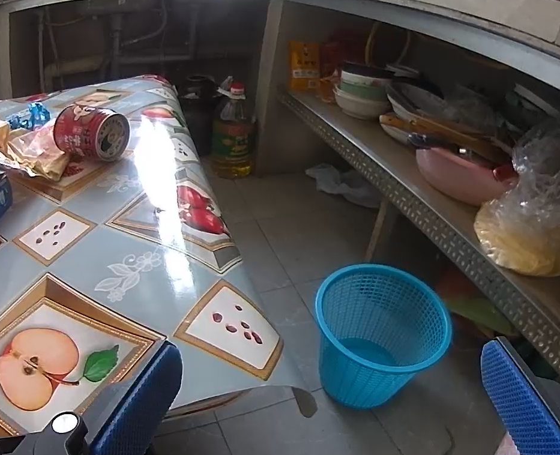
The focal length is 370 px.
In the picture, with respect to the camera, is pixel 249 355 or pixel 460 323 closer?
pixel 249 355

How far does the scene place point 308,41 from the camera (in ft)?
3.658

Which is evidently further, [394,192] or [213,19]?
[213,19]

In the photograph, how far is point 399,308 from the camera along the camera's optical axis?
2.394 ft

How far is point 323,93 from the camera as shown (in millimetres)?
1105

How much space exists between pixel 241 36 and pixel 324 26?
561 mm

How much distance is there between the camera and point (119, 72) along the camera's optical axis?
1.429m

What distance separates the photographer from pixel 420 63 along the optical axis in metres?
1.179

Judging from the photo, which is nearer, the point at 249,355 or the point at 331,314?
the point at 249,355

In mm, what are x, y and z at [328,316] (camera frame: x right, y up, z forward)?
(94, -177, 714)

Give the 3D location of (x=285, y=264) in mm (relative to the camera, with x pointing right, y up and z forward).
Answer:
(14, -100, 1004)

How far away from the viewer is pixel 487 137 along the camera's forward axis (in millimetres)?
719

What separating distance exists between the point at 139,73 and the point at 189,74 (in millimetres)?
231

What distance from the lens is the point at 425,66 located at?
3.792 feet

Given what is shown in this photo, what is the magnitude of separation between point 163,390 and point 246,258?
0.915 metres

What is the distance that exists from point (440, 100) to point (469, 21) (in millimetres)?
534

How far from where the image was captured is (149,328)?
0.232m

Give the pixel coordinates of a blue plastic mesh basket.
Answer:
[382,332]
